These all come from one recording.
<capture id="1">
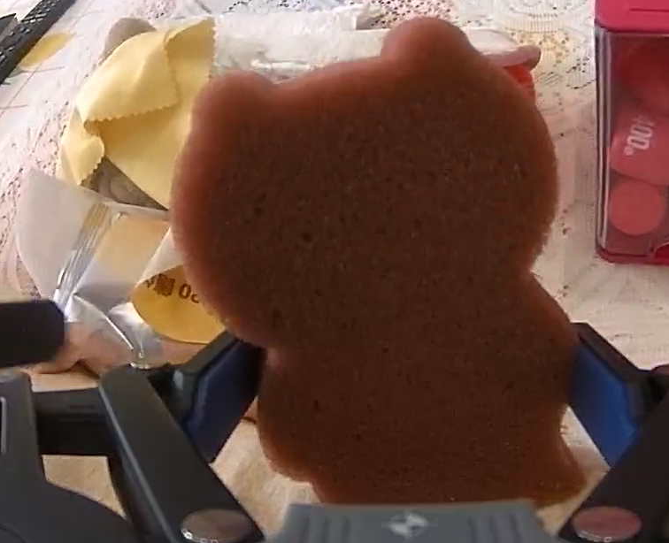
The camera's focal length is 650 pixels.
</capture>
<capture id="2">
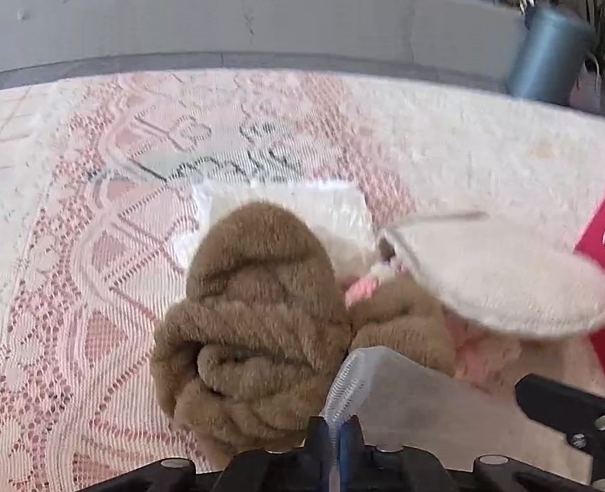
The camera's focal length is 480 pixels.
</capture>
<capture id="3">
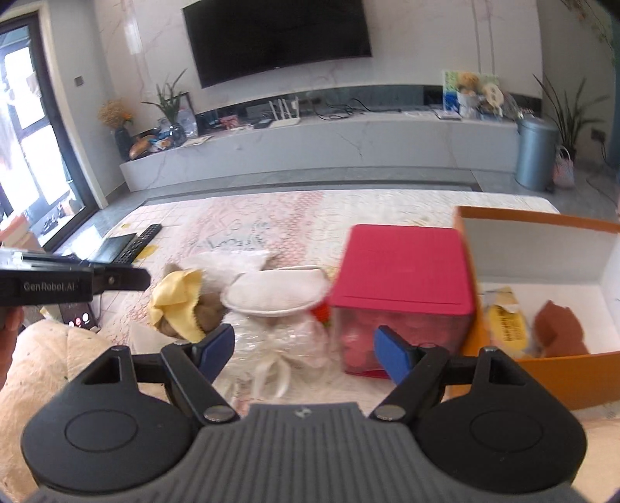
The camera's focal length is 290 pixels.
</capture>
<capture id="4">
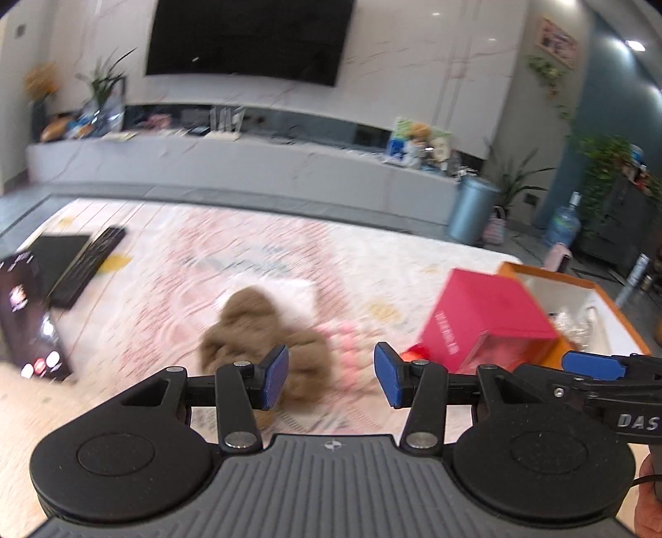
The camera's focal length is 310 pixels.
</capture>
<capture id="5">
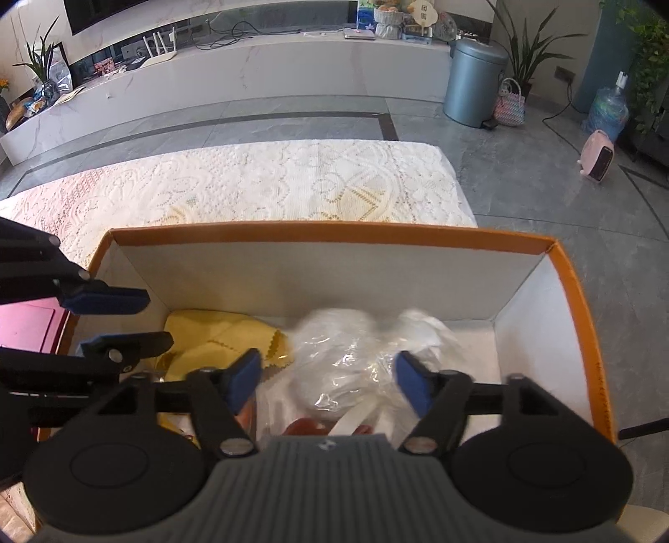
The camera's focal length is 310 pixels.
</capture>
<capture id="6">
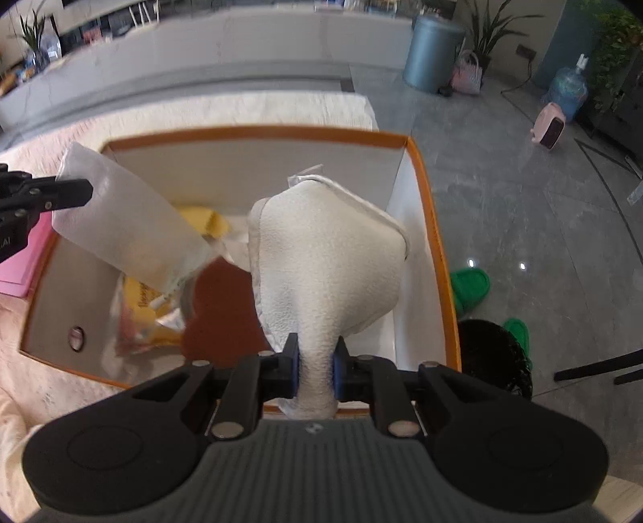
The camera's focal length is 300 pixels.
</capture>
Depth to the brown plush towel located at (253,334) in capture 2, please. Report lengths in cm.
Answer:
19.2 centimeters.
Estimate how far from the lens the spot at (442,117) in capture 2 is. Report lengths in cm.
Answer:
49.1 centimeters.
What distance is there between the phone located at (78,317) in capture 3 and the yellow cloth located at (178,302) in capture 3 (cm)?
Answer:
26.9 centimeters.
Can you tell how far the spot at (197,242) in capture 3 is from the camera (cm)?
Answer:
57.1 centimeters.
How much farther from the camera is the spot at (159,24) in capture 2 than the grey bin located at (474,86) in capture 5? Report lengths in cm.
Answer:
40.7 centimeters.
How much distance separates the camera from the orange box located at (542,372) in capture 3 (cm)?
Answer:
15.6 centimeters.
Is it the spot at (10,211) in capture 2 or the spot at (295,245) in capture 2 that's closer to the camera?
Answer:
The spot at (295,245) in capture 2.
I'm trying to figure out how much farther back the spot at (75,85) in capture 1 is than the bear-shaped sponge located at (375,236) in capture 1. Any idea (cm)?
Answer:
37.9 centimeters.
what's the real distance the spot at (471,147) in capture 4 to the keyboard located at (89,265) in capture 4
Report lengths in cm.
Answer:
224.5 centimeters.
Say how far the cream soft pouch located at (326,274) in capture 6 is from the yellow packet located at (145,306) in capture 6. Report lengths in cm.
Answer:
19.3 centimeters.
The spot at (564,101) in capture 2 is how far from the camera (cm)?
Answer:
163.6 centimeters.
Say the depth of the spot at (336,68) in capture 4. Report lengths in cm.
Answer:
149.1 centimeters.
